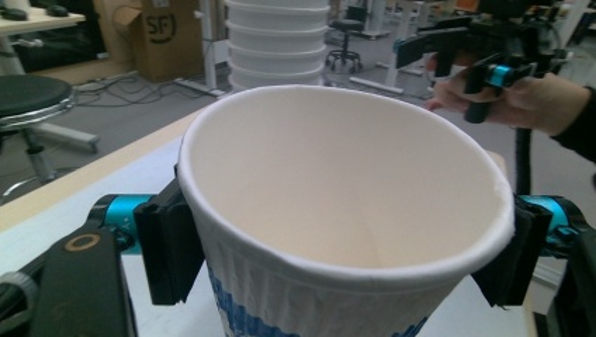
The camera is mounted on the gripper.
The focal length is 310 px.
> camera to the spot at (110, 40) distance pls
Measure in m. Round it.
2.38 m
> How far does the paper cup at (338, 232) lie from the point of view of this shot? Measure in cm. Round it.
11 cm
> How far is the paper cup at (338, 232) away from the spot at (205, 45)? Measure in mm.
2346 mm
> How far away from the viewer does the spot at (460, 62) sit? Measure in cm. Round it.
32 cm
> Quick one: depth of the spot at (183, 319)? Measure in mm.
260 mm
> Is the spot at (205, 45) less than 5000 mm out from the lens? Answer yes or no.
yes
